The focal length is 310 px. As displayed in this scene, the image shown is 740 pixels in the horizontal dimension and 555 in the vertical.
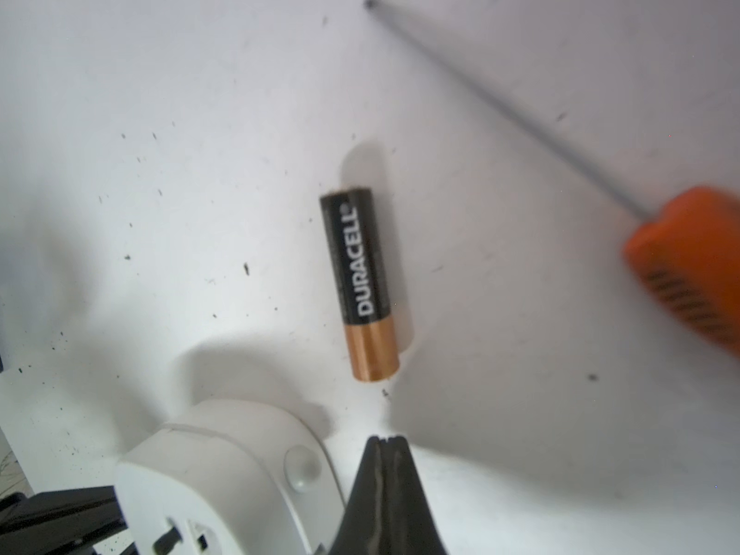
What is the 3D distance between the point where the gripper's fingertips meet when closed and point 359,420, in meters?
0.020

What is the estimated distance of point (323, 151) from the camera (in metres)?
0.093

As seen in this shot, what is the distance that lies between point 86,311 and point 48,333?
9.2cm

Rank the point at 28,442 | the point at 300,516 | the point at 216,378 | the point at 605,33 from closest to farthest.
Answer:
1. the point at 605,33
2. the point at 300,516
3. the point at 216,378
4. the point at 28,442

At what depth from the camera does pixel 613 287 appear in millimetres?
69

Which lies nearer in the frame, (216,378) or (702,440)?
(702,440)

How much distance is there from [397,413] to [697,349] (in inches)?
3.09

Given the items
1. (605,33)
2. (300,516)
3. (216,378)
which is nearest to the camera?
(605,33)

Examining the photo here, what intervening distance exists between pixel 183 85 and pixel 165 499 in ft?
0.452

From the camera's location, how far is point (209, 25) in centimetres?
10.4

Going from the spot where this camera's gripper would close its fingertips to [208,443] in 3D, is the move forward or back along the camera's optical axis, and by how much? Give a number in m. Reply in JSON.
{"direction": "forward", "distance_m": 0.019}

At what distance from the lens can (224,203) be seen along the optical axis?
0.388 feet

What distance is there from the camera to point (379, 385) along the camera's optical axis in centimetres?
10.6

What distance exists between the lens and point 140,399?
19.6cm

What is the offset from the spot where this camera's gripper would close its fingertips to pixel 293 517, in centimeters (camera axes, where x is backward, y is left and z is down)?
(-1.1, 3.0, 2.6)

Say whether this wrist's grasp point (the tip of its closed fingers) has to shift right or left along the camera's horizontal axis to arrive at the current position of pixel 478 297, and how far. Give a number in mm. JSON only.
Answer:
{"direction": "right", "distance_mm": 26}

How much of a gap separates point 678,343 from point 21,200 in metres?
0.337

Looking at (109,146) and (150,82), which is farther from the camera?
(109,146)

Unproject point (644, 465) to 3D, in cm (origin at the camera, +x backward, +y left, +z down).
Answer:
(-7.4, -6.7, 4.3)

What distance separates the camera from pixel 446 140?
0.252 feet

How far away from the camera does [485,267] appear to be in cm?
8.0

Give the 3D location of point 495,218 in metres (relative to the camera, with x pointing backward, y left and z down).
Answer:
(-0.076, -0.031, -0.014)

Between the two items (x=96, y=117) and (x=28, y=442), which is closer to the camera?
(x=96, y=117)

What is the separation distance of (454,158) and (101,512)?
23.2cm

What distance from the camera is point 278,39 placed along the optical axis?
92 millimetres

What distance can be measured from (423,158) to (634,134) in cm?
4.4

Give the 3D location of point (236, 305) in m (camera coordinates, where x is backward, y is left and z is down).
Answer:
(-0.129, 0.054, 0.011)
